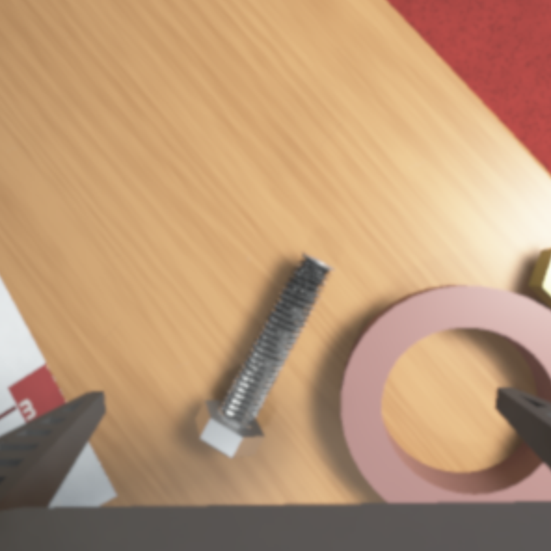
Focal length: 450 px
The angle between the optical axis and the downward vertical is 9 degrees.
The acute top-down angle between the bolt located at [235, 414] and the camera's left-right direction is 62 degrees.
